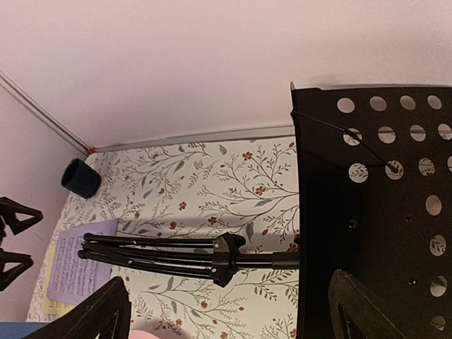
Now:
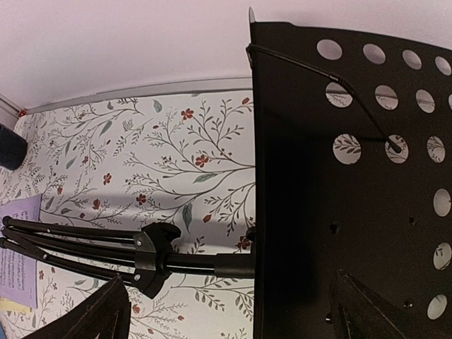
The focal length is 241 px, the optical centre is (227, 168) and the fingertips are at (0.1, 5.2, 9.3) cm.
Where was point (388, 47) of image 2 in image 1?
[389, 96]
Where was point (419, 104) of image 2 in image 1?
[412, 136]
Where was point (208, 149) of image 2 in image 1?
[265, 182]
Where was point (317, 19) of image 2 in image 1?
[339, 78]
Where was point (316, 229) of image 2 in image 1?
[340, 227]
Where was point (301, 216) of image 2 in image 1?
[329, 218]
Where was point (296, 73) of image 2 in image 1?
[323, 125]
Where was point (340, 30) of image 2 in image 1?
[353, 89]
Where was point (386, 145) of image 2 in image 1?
[386, 168]
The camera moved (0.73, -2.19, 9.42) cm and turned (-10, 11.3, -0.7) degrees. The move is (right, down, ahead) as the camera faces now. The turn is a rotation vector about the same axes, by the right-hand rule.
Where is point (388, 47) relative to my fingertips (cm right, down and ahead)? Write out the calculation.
Match in image 1: (389, 96)
Lens distortion: large, but it mostly cancels out here
Without the rotation = (389, 96) rotated by (10, -11.3, 0.7) degrees = (336, 59)
Parallax in x = 336 - 388 = -52 px
Pixels from centre = 336 - 227 = 109 px
Depth = (focal length * move right - pixels from centre * move ahead) / parallax = (241 * 0.73 - 109 * 9.42) / (-52) = (175.93 - 1026.78) / (-52) = -850.85 / (-52) = 16.4 cm
Right of the camera: about 14.6 cm
Down from the camera: about -10.8 cm
From the fingertips = (right, down, depth) - fingertips = (14.6, -10.8, 16.4) - (0.1, 5.2, 9.3) = (14.5, -16.0, 7.1) cm
Between the fingers? no
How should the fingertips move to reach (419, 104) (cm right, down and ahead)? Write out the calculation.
Match in image 1: (412, 136)
Lens distortion: large, but it mostly cancels out here
Without the rotation = (412, 136) rotated by (10, -11.3, 0.7) degrees = (351, 100)
Parallax in x = 351 - 419 = -68 px
Pixels from centre = 351 - 227 = 124 px
Depth = (focal length * move right - pixels from centre * move ahead) / parallax = (241 * 0.73 - 124 * 9.42) / (-68) = (175.93 - 1168.08) / (-68) = -992.15 / (-68) = 14.6 cm
Right of the camera: about 15.4 cm
Down from the camera: about -5.1 cm
From the fingertips = (right, down, depth) - fingertips = (15.4, -5.1, 14.6) - (0.1, 5.2, 9.3) = (15.3, -10.3, 5.3) cm
Between the fingers? no
